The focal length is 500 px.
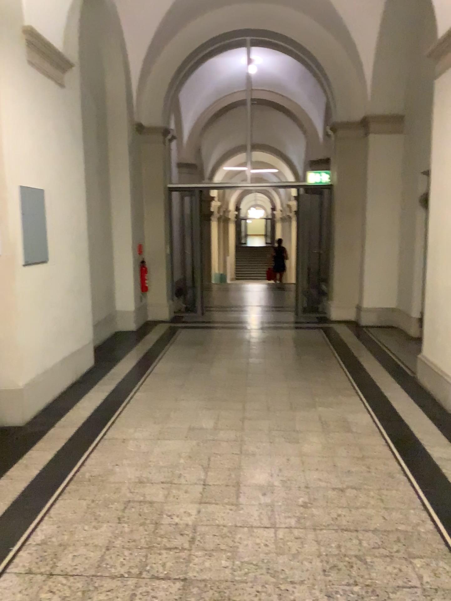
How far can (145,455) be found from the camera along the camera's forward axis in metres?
3.30

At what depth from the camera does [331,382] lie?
4.77 meters

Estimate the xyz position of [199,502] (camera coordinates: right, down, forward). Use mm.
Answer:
(-137, 1149, 2744)

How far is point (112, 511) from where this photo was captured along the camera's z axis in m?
2.65

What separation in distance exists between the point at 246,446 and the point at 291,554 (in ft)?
3.78

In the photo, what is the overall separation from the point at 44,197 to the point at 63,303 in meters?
1.01

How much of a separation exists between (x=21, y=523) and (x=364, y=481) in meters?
1.90

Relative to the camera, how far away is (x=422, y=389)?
447cm

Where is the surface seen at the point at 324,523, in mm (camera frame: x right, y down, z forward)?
(508, 1172, 2541)

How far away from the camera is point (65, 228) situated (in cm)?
472

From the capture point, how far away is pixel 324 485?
2.90 m

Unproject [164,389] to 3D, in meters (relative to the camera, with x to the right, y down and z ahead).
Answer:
(-0.55, 0.88, 4.59)

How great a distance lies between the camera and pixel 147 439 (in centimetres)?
355

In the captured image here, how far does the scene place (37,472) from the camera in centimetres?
308

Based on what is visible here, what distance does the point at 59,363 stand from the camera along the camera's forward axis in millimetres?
4531

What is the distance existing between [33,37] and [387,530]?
4.25 m

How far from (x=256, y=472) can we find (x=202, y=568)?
923mm

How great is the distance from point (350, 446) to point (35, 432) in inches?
89.5
